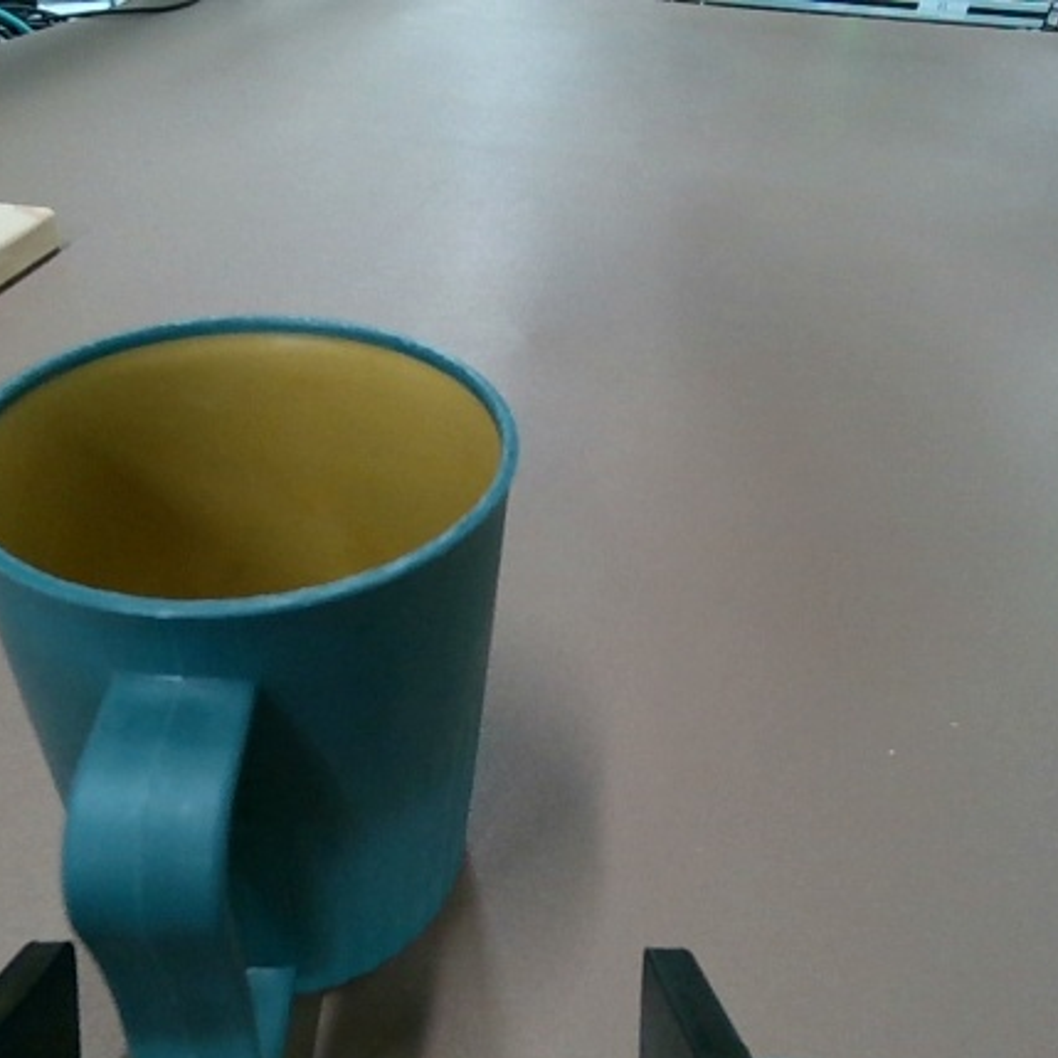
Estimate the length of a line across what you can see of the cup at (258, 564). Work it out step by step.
True size ≈ 11.5 cm
Endpoints: (186, 323), (379, 963)
Size in the image = sqrt((379 - 186)^2 + (963 - 323)^2) = 668 px
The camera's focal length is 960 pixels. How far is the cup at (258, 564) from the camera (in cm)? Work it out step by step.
Distance = focal length * true size / size in the image = 960 * 11.5 / 668 = 16.5 cm
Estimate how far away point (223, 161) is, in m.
0.563
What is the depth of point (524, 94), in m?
0.719
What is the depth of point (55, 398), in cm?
15.0
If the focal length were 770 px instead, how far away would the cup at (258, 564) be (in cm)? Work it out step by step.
Distance = focal length * true size / size in the image = 770 * 11.5 / 668 = 13.3 cm
